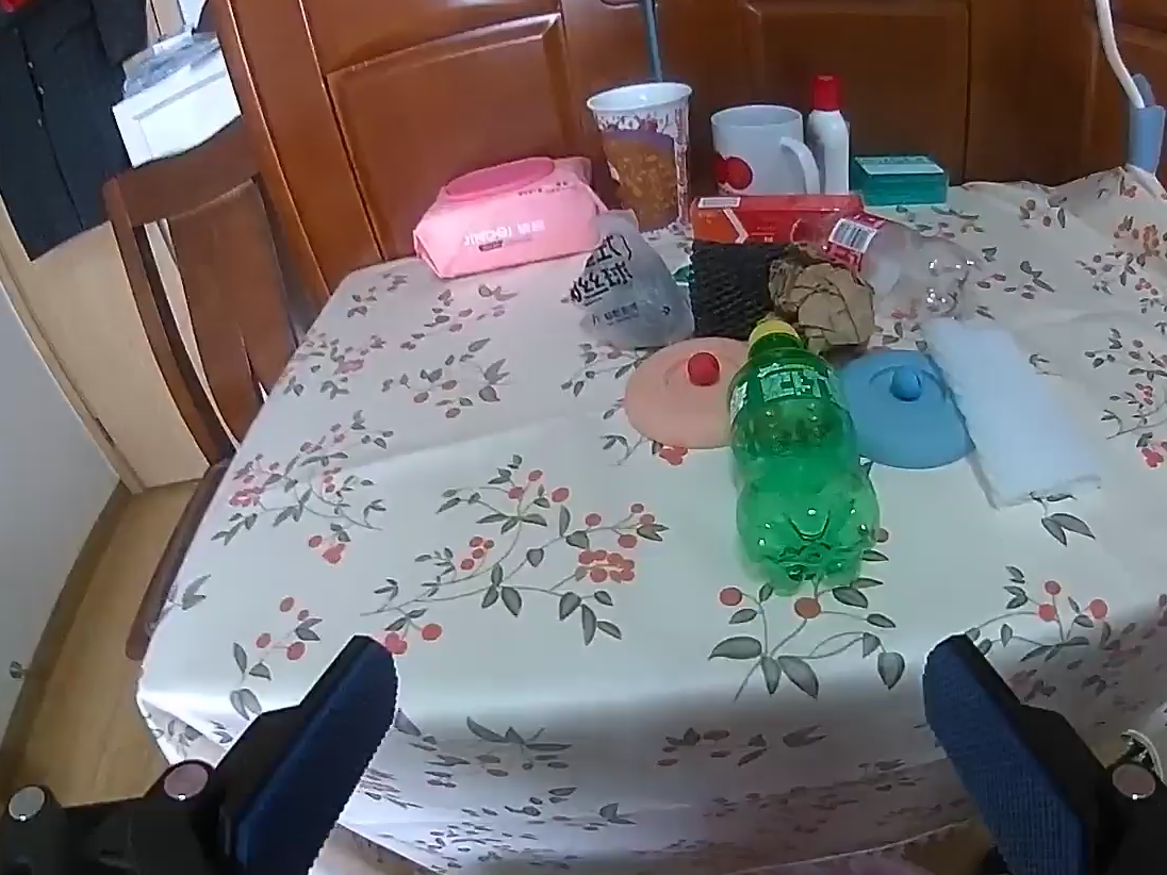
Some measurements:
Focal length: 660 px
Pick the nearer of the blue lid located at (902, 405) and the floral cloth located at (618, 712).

the floral cloth

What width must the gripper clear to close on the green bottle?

5.4 cm

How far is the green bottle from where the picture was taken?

25.6 cm

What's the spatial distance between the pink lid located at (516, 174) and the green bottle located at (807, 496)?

42.3 cm

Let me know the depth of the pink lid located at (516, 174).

52.9 cm

